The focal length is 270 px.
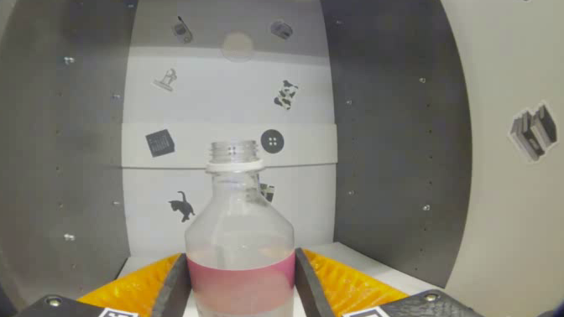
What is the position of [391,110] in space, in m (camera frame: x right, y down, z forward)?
(0.157, -0.071, 0.352)

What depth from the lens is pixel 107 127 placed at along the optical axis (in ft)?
0.957

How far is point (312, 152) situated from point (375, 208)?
0.160m

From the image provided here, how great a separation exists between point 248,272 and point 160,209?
333 mm

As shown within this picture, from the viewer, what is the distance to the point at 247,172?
0.417ft

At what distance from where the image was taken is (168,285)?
105 millimetres

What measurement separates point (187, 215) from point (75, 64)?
310 millimetres

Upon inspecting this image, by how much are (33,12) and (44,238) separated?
0.593 feet

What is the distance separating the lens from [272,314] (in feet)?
0.405

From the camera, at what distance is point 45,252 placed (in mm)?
127

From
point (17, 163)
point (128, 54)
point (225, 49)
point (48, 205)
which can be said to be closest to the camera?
point (17, 163)

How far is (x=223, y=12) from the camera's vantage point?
0.427 meters

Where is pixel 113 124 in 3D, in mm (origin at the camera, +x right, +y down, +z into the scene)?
(-237, -48, 322)

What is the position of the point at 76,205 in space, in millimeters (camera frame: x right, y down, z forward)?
(-188, 60, 196)

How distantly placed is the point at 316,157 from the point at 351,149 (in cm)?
6.4

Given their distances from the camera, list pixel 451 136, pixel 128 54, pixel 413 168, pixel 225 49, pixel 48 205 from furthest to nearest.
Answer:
pixel 225 49 > pixel 128 54 > pixel 413 168 > pixel 451 136 > pixel 48 205

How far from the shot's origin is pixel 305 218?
47.6cm

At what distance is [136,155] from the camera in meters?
0.378

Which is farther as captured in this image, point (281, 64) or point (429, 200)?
point (281, 64)

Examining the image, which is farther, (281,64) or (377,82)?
(281,64)

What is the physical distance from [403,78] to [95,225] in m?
0.432

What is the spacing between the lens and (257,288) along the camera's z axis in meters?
0.117

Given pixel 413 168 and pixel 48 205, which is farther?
pixel 413 168
